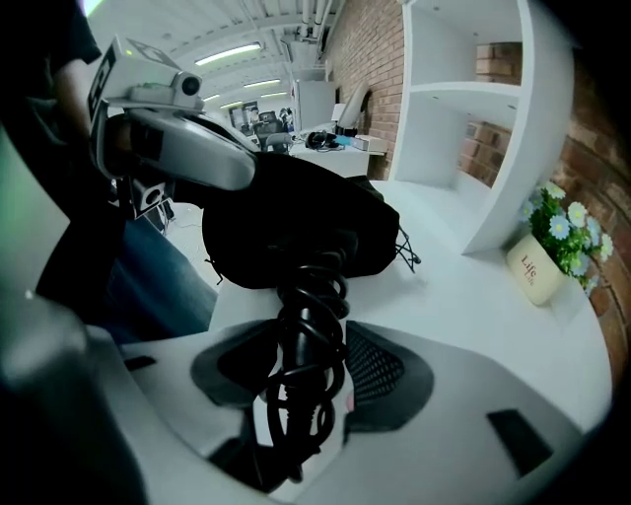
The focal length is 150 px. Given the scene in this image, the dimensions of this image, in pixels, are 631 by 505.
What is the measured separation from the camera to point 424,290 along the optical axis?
16.0 cm

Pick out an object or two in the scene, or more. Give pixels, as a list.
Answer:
- hair dryer (311, 326)
- small flower pot (536, 261)

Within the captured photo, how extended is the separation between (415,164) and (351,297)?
40.5cm

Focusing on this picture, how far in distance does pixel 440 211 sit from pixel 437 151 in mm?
198

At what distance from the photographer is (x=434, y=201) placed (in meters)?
0.294

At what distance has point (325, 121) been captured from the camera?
5.515 ft

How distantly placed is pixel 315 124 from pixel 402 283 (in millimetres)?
2310

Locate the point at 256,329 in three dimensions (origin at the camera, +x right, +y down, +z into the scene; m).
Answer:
(-0.033, 0.047, 0.077)

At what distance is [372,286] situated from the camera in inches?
6.80

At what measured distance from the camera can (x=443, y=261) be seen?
183 millimetres

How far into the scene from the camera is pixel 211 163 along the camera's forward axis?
0.218 feet

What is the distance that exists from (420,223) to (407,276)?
134 millimetres

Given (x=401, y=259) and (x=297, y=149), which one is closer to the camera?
(x=401, y=259)

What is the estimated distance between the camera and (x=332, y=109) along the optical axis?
157.5cm

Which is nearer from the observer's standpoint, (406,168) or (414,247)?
(414,247)

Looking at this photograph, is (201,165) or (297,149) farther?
(297,149)

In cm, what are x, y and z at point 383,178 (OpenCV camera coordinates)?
(49.1, -49.3, 94.0)

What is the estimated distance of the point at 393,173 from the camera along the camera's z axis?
35.6 cm
